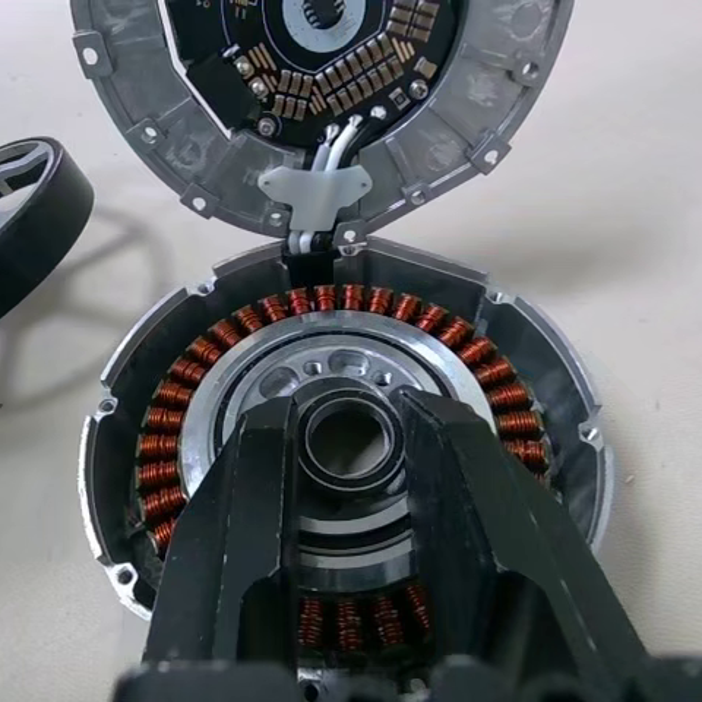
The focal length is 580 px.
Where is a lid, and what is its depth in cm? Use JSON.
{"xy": [224, 91], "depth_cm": 11.6}
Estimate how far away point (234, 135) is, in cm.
12.0
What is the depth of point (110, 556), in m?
0.097
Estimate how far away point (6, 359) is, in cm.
16.8
